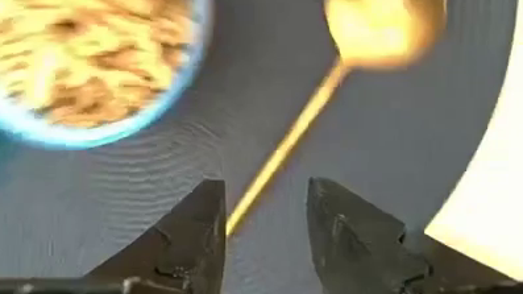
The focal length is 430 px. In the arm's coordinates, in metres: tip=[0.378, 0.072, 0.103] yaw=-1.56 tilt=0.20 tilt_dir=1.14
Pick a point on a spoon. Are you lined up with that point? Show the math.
Spoon: pixel (381, 4)
Going straight down, the gripper lands at: (291, 93)
Error right in the image ≈ 0.038 m
Error up in the image ≈ 0.043 m
Image right, in the arm's axes = (cos(yaw), sin(yaw)) = (cos(-1.56), sin(-1.56)) = (0.011, -1.000)
Image up, in the arm's axes = (-sin(yaw), cos(yaw)) = (1.000, 0.011)
Move = error right × image right + error up × image up = 0.038 × (0.011, -1.000) + 0.043 × (1.000, 0.011) = (0.043, -0.038) m
Target = tip + move = (0.378, 0.072) + (0.043, -0.038) = (0.421, 0.034) m
Length of the move = √(0.043² + (-0.038)²) = 0.057 m
Lined up (within 0.02 m)? 0.057 ≥ 0.02, so no
